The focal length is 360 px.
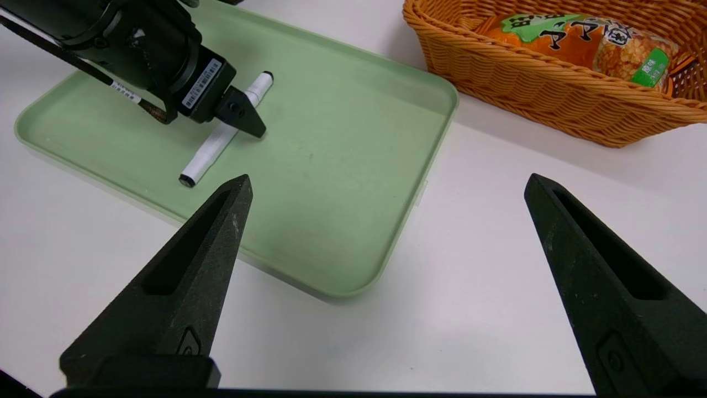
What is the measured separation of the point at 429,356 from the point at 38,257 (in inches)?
12.55

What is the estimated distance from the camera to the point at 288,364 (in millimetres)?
256

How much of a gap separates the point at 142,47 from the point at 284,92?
0.168 m

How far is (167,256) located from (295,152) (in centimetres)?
27.4

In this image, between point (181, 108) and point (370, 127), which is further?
point (370, 127)

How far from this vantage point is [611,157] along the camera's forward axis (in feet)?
1.195

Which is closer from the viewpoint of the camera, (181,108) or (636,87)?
(181,108)

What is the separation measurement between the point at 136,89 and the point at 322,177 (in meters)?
0.169

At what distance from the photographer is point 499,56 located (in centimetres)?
30.9

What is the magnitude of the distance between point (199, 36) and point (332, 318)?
0.240 metres

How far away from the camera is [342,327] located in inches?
10.63

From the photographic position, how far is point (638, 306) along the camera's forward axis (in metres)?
0.068

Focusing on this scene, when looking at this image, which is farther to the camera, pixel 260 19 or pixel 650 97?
pixel 260 19

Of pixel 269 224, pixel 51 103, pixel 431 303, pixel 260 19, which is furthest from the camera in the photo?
pixel 260 19

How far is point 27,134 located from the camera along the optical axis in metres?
0.346

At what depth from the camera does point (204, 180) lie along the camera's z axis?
328 millimetres

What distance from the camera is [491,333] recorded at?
10.70 inches

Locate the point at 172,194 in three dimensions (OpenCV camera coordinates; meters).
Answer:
(-0.165, -0.006, 0.320)

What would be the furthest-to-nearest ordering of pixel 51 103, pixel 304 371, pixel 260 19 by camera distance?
1. pixel 260 19
2. pixel 51 103
3. pixel 304 371

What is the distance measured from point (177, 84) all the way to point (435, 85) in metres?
0.260

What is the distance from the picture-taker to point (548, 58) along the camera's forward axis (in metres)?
0.301

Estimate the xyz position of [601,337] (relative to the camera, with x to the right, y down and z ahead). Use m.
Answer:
(0.052, 0.029, 0.076)

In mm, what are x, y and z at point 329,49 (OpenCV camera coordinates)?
(-32, -181, 426)
